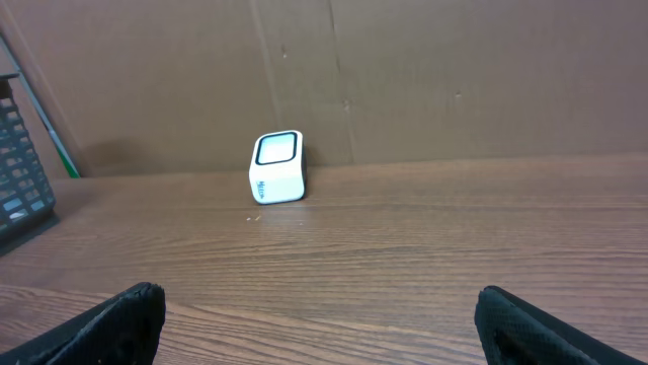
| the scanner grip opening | 9.3cm. |
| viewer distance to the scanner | 54.4cm. |
